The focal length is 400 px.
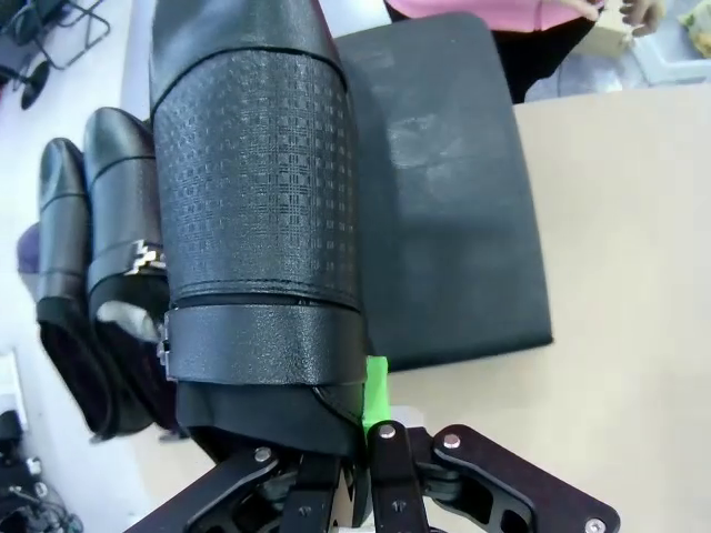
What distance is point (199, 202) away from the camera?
0.10 meters

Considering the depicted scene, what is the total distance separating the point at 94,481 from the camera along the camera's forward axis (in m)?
1.55

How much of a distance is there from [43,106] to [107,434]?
264.4 centimetres

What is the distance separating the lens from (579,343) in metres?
0.32

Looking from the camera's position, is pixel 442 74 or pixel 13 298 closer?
pixel 442 74

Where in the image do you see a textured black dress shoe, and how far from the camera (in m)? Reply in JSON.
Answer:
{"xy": [256, 189], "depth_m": 0.098}

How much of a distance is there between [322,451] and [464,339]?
0.21 metres

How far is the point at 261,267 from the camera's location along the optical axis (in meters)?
0.10

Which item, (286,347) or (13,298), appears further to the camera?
(13,298)

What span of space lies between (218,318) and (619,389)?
1.202ft

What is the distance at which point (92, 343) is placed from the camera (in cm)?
24.8

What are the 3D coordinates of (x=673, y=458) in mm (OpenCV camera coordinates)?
(324, 190, 287)

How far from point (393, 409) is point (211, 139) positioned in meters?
0.31

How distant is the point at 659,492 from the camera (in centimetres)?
28.7

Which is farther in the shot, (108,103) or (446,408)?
(108,103)

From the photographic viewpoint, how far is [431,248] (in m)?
0.28

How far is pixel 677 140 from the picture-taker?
0.31 m

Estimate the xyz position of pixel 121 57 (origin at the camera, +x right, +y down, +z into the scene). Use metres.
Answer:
(-1.246, -1.141, 1.663)
